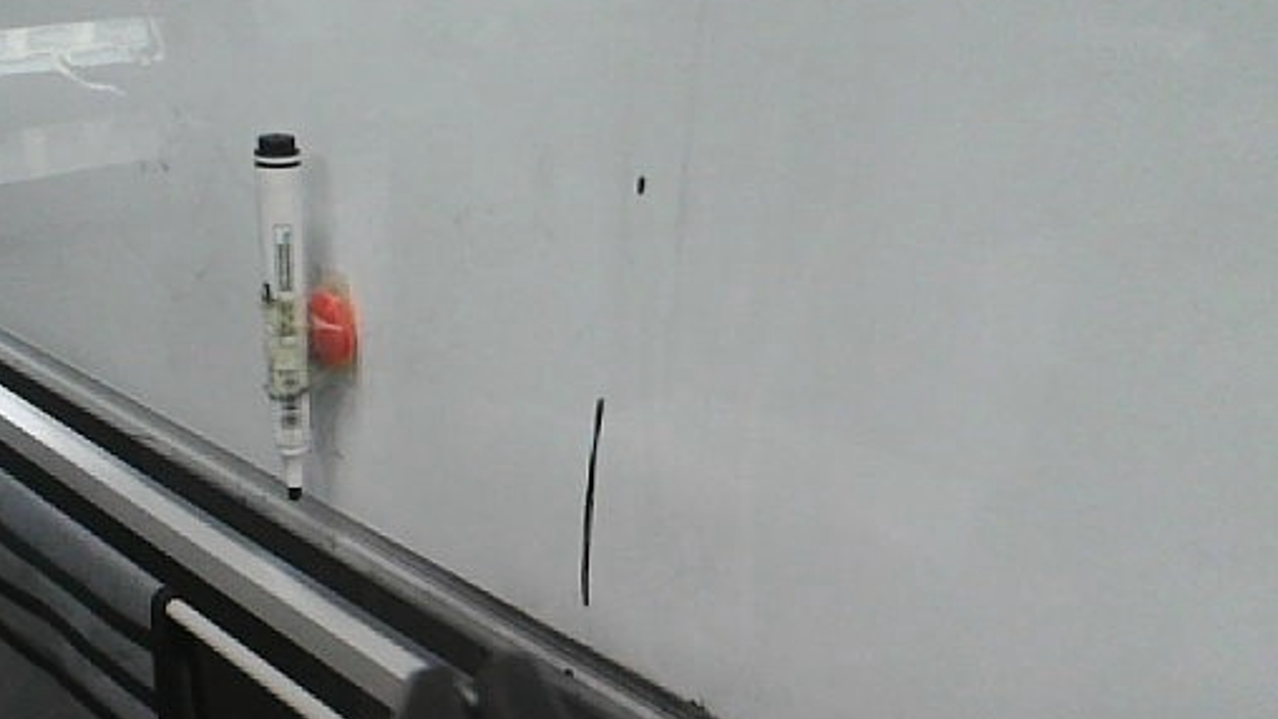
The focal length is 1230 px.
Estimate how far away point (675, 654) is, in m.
0.36
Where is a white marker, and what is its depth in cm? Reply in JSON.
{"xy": [275, 149], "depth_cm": 40.3}
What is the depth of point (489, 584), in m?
0.42
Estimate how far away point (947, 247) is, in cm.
26.4
